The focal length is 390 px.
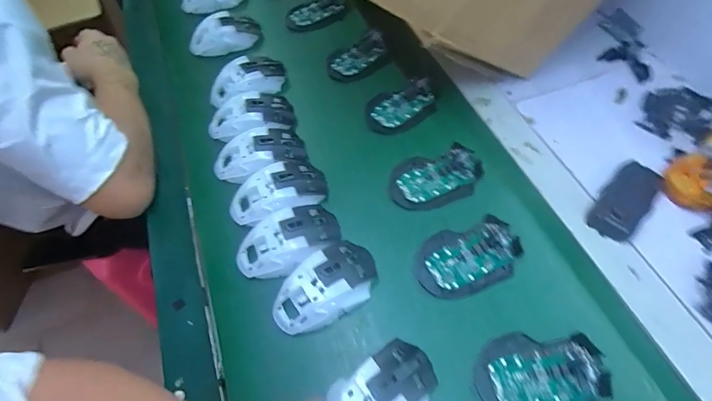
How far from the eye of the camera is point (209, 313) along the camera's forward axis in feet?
1.372

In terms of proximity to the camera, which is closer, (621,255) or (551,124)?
(621,255)

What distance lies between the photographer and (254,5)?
2.321 feet

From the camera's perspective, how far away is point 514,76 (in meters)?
0.558

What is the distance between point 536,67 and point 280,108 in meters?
0.374

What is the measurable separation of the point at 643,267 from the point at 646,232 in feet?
0.138

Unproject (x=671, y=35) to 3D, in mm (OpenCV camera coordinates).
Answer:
(468, -244, 578)

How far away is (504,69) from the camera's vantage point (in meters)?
0.539

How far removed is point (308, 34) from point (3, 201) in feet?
1.649

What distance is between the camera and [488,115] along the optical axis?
1.806 ft

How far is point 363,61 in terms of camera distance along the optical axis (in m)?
0.605

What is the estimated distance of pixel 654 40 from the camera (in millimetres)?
591

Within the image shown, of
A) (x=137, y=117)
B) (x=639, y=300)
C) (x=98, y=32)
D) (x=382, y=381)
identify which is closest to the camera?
(x=382, y=381)

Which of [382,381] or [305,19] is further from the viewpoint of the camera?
[305,19]

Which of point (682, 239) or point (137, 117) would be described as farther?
point (137, 117)

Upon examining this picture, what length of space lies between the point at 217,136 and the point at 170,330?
25.9 cm

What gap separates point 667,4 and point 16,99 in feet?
2.627

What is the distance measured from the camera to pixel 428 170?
492 millimetres

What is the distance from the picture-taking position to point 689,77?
579mm

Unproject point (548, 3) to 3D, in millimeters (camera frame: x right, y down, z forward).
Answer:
(223, -229, 453)

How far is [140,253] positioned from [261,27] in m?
0.464

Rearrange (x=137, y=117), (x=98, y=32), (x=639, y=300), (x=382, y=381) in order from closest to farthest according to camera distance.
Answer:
(x=382, y=381) → (x=639, y=300) → (x=137, y=117) → (x=98, y=32)

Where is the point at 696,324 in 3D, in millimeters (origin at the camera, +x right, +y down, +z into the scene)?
(336, 122, 384)
